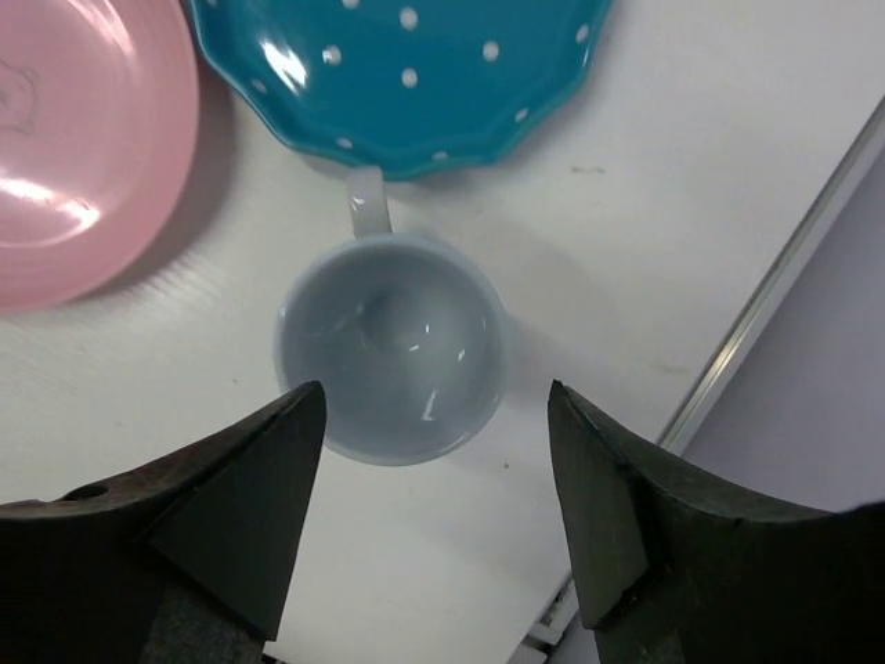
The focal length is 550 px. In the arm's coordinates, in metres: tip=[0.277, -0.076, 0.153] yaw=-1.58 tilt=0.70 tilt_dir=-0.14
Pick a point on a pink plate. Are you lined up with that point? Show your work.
Pink plate: pixel (100, 104)
Where the gripper would land, going straight down: (418, 321)
Gap right in the image ≈ -0.147 m
Gap up in the image ≈ 0.104 m
Image right, in the arm's axes = (cos(yaw), sin(yaw)) = (cos(-1.58), sin(-1.58)) = (-0.009, -1.000)
Image up, in the arm's axes = (-sin(yaw), cos(yaw)) = (1.000, -0.009)
Move = gap right × image right + gap up × image up = -0.147 × (-0.009, -1.000) + 0.104 × (1.000, -0.009) = (0.105, 0.146) m
Goal = tip + move = (0.277, -0.076) + (0.105, 0.146) = (0.382, 0.070) m
Length of the move = √(0.105² + 0.146²) = 0.180 m
Lined up (within 0.02 m)? 0.180 ≥ 0.02, so no
